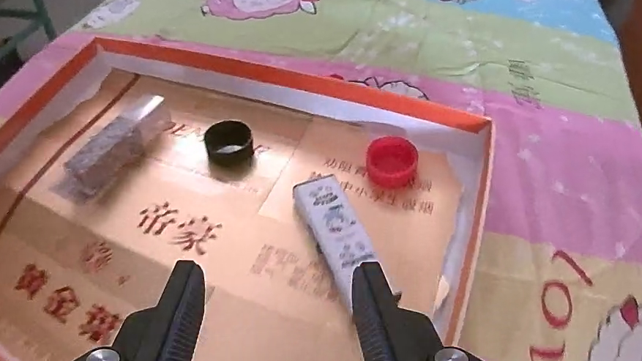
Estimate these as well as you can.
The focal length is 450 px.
Give me the width of the red cap, please.
(A) 30 mm
(B) 15 mm
Answer: (A) 30 mm
What's the depth to the red cap?
(A) 260 mm
(B) 55 mm
(C) 120 mm
Answer: (A) 260 mm
Work out how far the cartoon-print quilt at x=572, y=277 is from the camera's viewpoint.
(A) 296 mm
(B) 433 mm
(C) 203 mm
(D) 632 mm
Answer: (C) 203 mm
